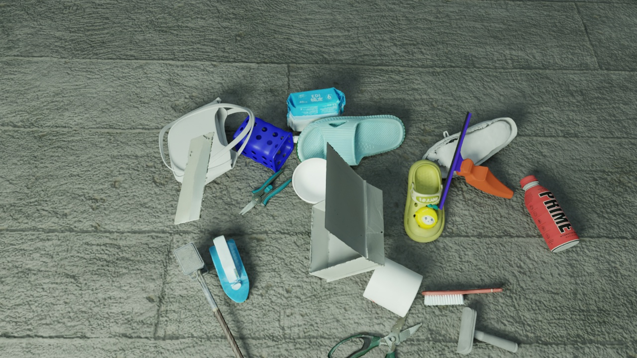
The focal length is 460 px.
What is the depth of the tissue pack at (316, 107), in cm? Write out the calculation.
Edge pixels: (287, 112), (345, 104)
Physical size across the line of sight ≈ 14.2 cm
Size in the image = sqrt((345 - 287)^2 + (112 - 104)^2) = 59 px
Distance from the camera = focal length * physical size / size in the image = 460 * 14.2 / 59 = 110.7 cm
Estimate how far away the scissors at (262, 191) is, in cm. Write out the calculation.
Edge pixels: (243, 214), (287, 179)
Physical size across the line of sight ≈ 12.9 cm
Size in the image = sqrt((287 - 243)^2 + (214 - 179)^2) = 56 px
Distance from the camera = focal length * physical size / size in the image = 460 * 12.9 / 56 = 106.0 cm
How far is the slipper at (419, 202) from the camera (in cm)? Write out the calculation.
Edge pixels: (424, 159), (424, 242)
Physical size across the line of sight ≈ 18.4 cm
Size in the image = 242 - 159 = 83 px
Distance from the camera = focal length * physical size / size in the image = 460 * 18.4 / 83 = 102.0 cm
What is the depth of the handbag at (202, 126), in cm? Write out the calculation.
Edge pixels: (165, 166), (254, 115)
Physical size across the line of sight ≈ 23.2 cm
Size in the image = sqrt((254 - 165)^2 + (166 - 115)^2) = 103 px
Distance from the camera = focal length * physical size / size in the image = 460 * 23.2 / 103 = 103.6 cm
